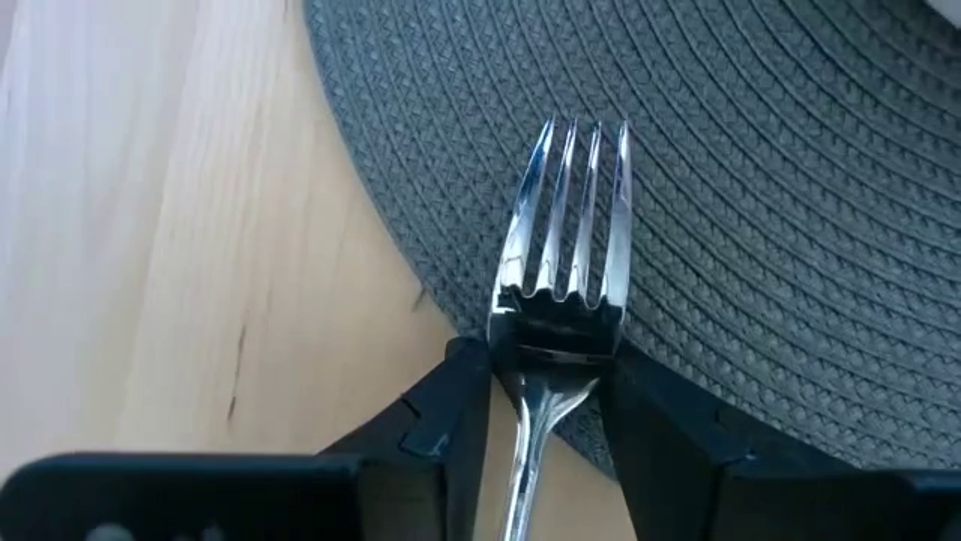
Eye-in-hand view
Relative to the round grey woven placemat at <781, 196>, tell me if the silver fork at <551, 334> is right or left in the image. Return JSON. -> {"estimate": "left"}
To bring the silver fork at <551, 334> over to the round grey woven placemat at <781, 196>, does the robot need to move it down or up in the image? Return JSON. -> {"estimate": "up"}
